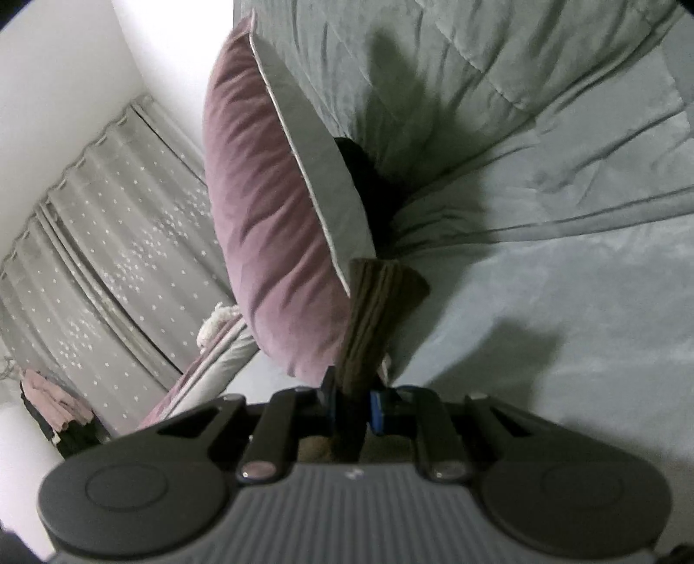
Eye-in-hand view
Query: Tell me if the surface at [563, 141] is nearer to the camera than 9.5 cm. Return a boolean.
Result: false
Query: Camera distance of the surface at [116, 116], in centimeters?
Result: The surface at [116, 116] sits about 190.2 cm away.
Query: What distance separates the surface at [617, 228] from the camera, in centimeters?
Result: 12.8 cm or so.
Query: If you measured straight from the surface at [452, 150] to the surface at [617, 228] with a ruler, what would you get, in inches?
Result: Around 6.3 in, point to point.
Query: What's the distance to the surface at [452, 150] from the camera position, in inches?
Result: Depth: 9.8 in.
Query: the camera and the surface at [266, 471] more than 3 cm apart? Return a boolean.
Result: true
